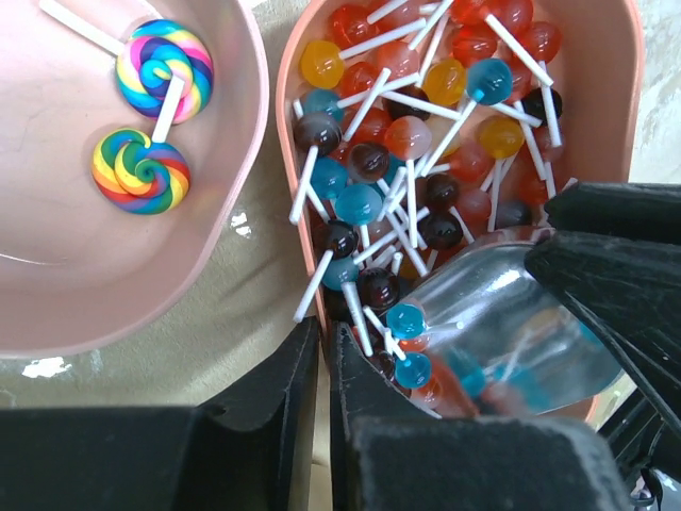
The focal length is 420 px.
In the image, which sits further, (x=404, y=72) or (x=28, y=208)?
(x=404, y=72)

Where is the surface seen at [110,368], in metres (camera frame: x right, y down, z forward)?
(-0.082, 0.038, 0.142)

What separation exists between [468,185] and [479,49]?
4.6 centimetres

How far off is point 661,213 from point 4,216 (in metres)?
0.166

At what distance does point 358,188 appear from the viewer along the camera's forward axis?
0.441ft

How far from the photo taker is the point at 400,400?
7.8 centimetres

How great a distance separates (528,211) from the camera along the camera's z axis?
155 mm

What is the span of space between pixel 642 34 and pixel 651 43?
0.512 feet

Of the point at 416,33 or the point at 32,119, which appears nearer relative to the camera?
the point at 32,119

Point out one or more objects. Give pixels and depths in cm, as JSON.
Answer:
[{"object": "tray", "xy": [295, 181], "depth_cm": 12.2}, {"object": "scoop", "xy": [511, 319], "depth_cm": 13.2}]

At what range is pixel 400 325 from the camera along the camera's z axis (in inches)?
5.42

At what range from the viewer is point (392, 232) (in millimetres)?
147

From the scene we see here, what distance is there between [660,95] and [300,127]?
0.242 m

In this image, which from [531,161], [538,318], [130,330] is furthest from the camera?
[531,161]

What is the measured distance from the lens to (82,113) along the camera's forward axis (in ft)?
0.371

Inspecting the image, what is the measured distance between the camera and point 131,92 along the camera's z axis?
0.367 feet

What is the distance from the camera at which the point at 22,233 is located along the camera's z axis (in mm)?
115

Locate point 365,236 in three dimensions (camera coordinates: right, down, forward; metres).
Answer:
(0.006, -0.008, 0.144)
